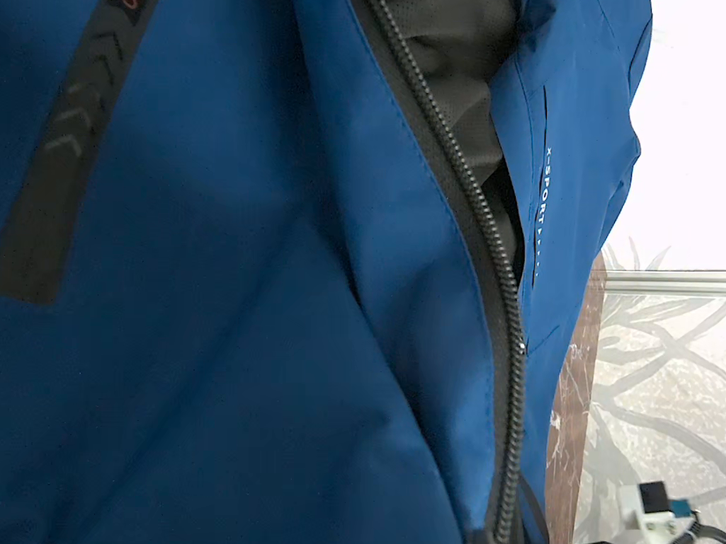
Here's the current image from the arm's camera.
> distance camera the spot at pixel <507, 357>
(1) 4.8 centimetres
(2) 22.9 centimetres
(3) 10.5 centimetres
3
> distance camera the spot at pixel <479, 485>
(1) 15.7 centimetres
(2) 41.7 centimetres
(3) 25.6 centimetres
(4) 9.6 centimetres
4
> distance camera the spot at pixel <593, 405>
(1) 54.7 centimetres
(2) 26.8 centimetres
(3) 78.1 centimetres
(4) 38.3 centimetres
3
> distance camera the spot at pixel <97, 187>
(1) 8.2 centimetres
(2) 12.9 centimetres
2
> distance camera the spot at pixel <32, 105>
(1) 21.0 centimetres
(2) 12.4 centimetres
2
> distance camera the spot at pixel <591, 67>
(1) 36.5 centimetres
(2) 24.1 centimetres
1
